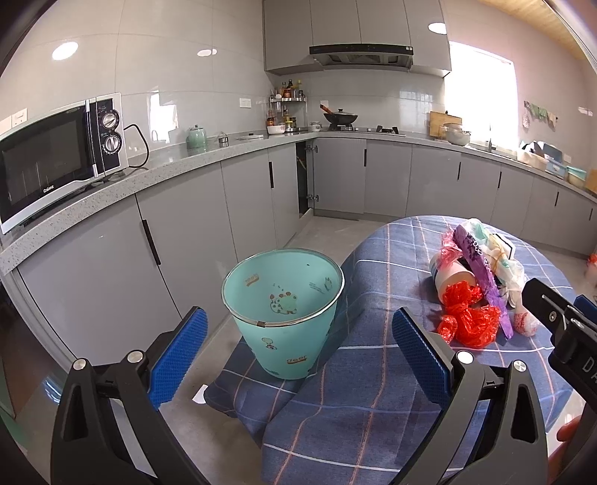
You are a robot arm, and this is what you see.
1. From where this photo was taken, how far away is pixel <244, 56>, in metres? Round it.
1.5 meters
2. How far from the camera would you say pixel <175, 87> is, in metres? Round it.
1.0 meters
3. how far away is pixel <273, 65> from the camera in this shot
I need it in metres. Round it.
1.7 meters
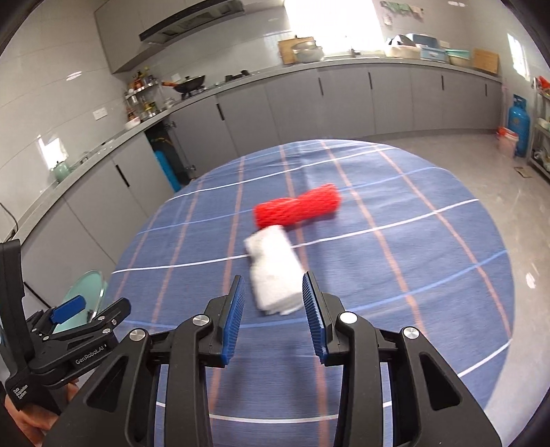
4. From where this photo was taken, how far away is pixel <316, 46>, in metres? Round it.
1.3 meters
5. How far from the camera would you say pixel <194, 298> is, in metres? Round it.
0.2 meters
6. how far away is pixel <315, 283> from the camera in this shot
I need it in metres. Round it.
0.1 meters
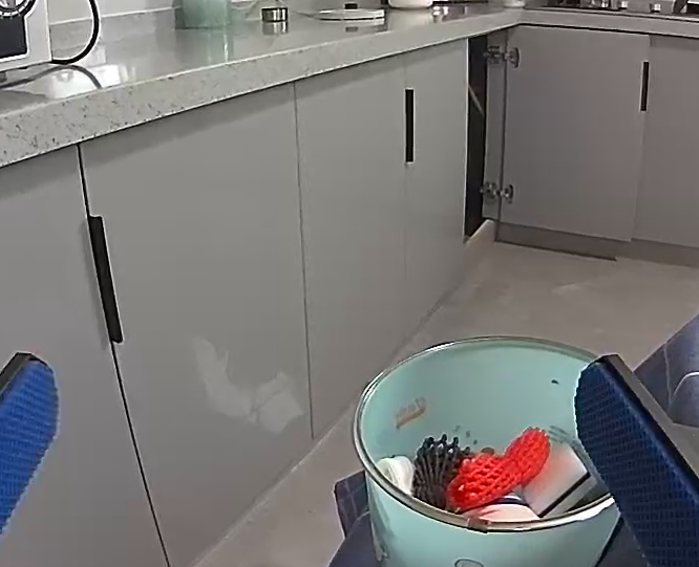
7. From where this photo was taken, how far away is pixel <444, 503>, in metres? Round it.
0.5 meters
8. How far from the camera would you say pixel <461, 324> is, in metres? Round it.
1.7 meters
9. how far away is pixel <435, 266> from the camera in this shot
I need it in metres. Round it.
1.6 meters
